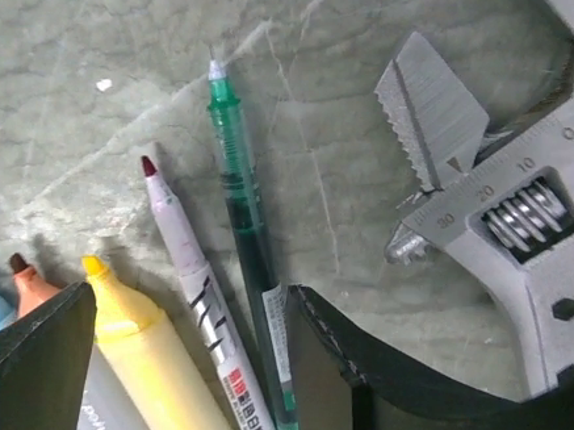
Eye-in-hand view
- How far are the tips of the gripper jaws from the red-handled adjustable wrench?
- 89 mm
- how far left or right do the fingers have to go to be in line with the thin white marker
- 3 mm to the right
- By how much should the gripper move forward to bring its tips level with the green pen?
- 20 mm
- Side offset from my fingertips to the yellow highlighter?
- 9 mm to the left
